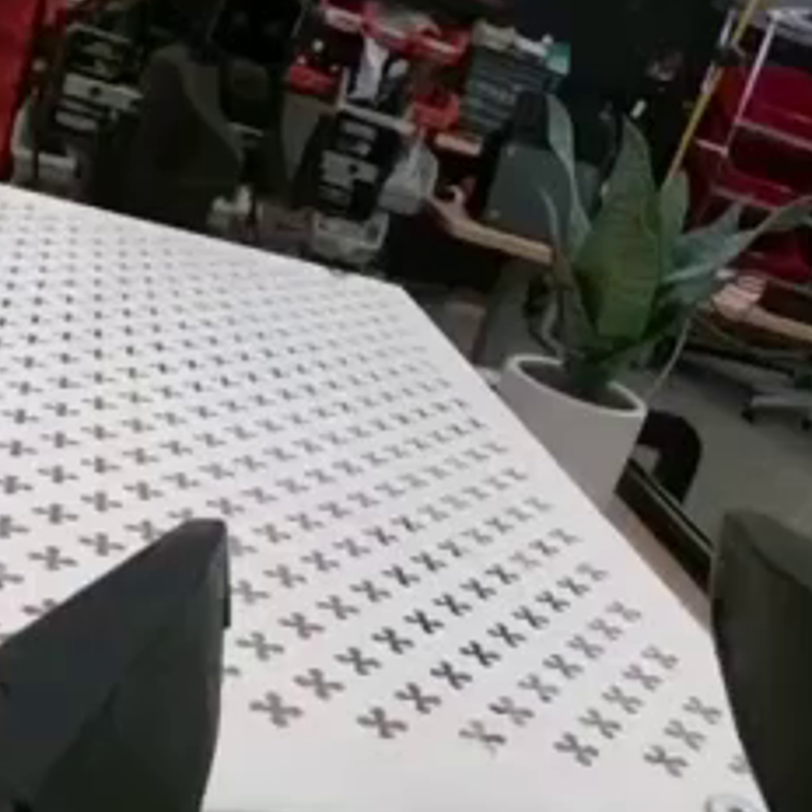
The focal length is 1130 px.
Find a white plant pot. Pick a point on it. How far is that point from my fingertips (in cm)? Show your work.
Where the fingertips would meet: at (461, 557), depth: about 10.9 cm
White plant pot: at (593, 432), depth: about 69.4 cm
Forward = object depth - fingertip depth = 69.4 - 10.9 = 58.5 cm
Right of the fingertips: about 13.7 cm
Down from the fingertips: about 2.3 cm
Straight-line distance = sqrt(forward^2 + right^2 + down^2) = sqrt(58.5^2 + 13.7^2 + 2.3^2) = 60.1 cm
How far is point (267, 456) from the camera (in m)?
0.252
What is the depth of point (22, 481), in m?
0.205
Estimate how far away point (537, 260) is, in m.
2.488
